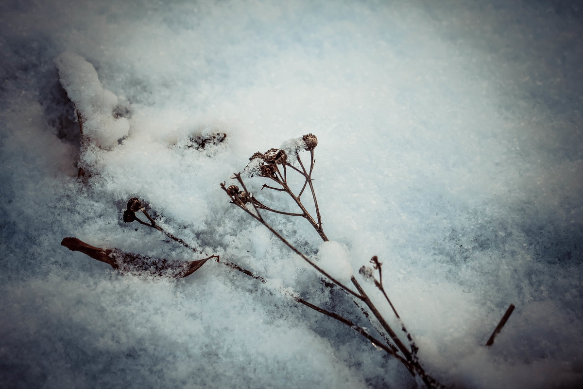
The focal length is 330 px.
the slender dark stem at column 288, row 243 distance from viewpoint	0.158 meters
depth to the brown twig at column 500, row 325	0.167 meters
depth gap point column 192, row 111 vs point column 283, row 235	0.033 meters
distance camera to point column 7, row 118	0.225 meters
